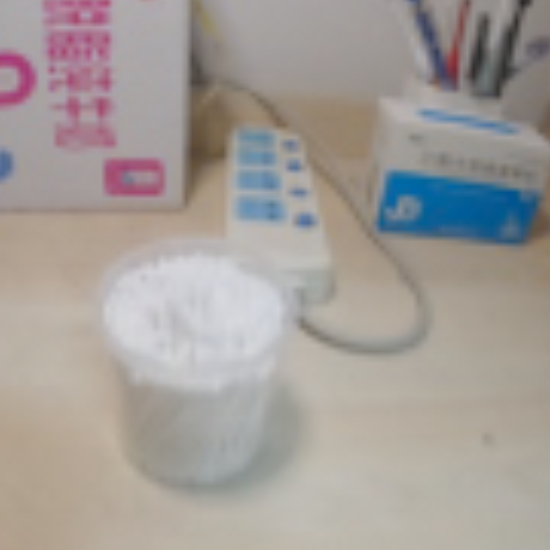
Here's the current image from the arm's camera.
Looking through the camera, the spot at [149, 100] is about 13.8 inches away.
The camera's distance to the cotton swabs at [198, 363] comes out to 7.3 inches.
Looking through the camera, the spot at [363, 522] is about 8.7 inches away.
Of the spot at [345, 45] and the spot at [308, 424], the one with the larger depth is the spot at [345, 45].
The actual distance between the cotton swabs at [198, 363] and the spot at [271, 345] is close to 1.2 inches.
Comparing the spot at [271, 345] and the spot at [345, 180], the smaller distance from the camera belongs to the spot at [271, 345].
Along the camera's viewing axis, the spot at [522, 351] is 12.9 inches out.
